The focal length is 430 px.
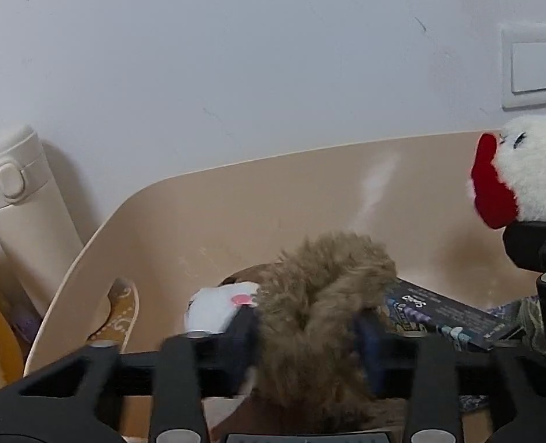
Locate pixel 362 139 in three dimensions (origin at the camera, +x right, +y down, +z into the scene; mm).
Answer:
(80, -75, 382)

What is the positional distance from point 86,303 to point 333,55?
26.9 cm

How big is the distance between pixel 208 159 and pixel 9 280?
0.23 meters

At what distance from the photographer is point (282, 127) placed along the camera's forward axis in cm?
36.4

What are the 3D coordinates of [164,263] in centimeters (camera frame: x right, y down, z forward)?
(-8.0, 3.1, 30.9)

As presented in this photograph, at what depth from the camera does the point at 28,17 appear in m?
0.28

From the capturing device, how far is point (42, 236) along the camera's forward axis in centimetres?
29.9

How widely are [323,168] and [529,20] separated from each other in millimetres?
289

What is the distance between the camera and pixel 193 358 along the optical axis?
9.2 cm

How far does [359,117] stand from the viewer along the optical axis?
0.37 metres

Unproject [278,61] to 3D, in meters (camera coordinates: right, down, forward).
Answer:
(0.003, -0.131, 0.337)

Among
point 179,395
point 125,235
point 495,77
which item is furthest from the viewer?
point 495,77

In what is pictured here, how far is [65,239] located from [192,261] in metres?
0.11

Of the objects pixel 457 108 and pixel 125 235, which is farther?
pixel 457 108

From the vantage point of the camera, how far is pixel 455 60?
0.36 meters

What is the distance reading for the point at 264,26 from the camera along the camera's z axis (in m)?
0.32

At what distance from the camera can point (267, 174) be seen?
11.63 inches

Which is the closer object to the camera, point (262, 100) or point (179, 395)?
point (179, 395)

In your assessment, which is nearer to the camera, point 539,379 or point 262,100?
point 539,379

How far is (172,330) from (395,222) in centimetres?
18.4

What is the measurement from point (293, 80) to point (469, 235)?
0.19 m

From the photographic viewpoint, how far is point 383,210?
30.6 cm

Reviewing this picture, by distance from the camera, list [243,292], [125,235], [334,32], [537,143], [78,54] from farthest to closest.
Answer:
[334,32], [78,54], [125,235], [243,292], [537,143]
